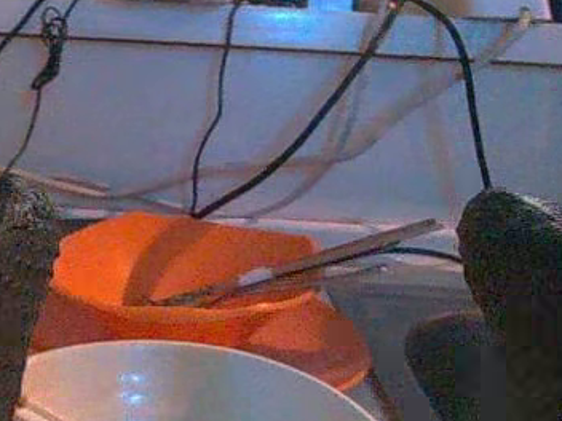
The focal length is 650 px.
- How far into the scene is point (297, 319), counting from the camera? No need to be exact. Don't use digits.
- Forty-seven centimetres
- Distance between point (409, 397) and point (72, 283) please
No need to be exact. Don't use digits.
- Twenty-two centimetres
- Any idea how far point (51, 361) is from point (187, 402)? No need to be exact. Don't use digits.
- Six centimetres
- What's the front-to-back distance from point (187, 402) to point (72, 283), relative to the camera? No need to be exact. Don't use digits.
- Thirteen centimetres
